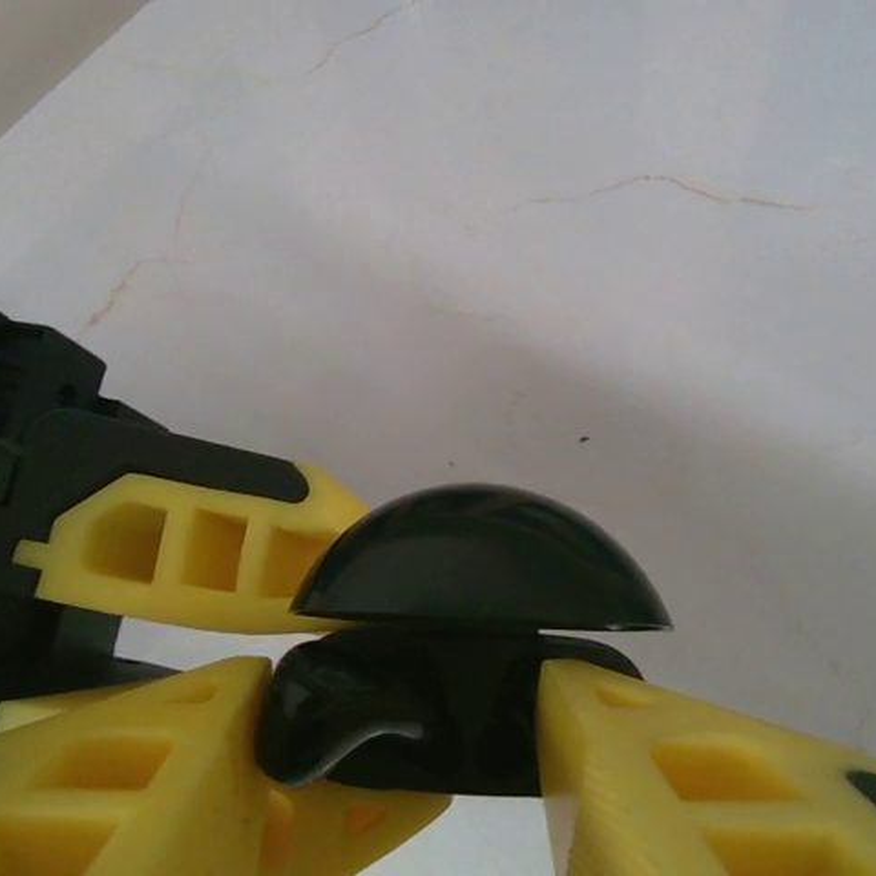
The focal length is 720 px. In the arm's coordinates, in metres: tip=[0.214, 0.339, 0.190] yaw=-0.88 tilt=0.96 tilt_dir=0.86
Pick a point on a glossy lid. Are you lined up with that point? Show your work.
Glossy lid: pixel (469, 555)
Going straight down, the gripper lands at: (406, 695)
Gap right in the picture ≈ 0.012 m
Gap up in the picture ≈ 0.012 m
Picture right, in the arm's axes = (cos(yaw), sin(yaw)) = (cos(-0.88), sin(-0.88)) = (0.637, -0.771)
Picture up, in the arm's axes = (-sin(yaw), cos(yaw)) = (0.771, 0.637)
Move = gap right × picture right + gap up × picture up = 0.012 × (0.637, -0.771) + 0.012 × (0.771, 0.637) = (0.017, -0.002) m
Goal = tip + move = (0.214, 0.339) + (0.017, -0.002) = (0.231, 0.337) m
Length of the move = √(0.017² + (-0.002)²) = 0.017 m
Lined up (within 0.02 m)? 0.017 < 0.02, so yes
